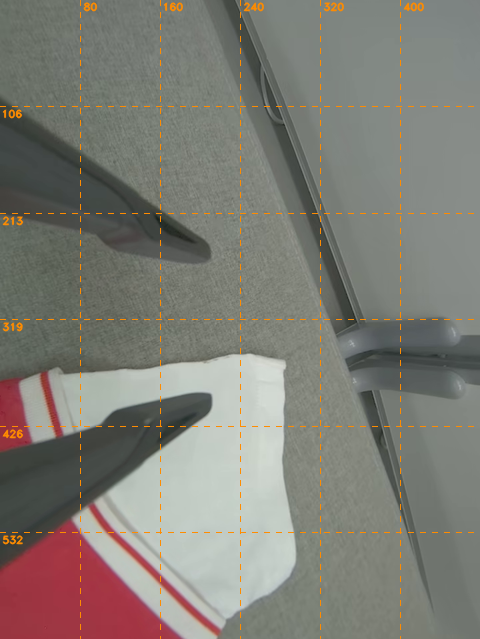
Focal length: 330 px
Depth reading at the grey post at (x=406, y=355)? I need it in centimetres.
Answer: 51.6 cm
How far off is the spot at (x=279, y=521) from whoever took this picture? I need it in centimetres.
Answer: 18.8 cm
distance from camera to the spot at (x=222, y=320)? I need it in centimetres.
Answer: 18.3 cm
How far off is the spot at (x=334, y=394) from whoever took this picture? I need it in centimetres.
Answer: 22.0 cm
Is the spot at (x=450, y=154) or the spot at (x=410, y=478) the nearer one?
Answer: the spot at (x=450, y=154)
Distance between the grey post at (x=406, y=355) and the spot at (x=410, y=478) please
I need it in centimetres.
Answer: 22.8 cm
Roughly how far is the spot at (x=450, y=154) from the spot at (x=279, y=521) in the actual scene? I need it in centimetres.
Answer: 39.6 cm
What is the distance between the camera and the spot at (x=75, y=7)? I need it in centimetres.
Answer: 16.2 cm
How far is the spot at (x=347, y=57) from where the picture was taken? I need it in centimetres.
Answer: 40.5 cm
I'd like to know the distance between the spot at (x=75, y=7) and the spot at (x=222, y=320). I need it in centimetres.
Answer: 18.0 cm
